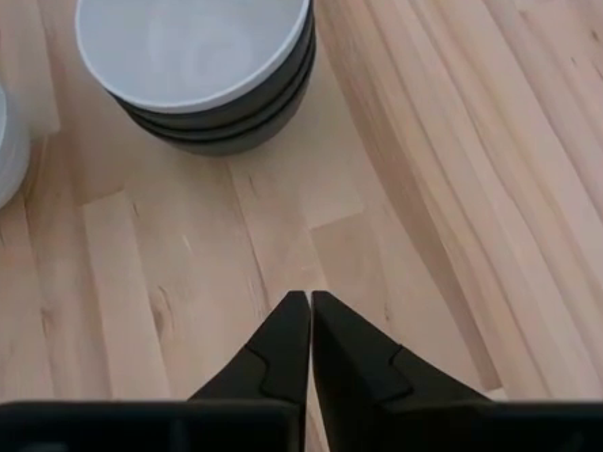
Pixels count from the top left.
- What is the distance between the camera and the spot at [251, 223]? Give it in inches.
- 14.0 in
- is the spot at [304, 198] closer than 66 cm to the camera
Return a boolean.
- true
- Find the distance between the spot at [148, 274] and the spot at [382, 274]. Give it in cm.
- 18.4 cm
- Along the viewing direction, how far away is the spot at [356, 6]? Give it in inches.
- 16.2 in
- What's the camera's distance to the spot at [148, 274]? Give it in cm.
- 34.7 cm
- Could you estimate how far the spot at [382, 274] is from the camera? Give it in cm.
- 33.8 cm
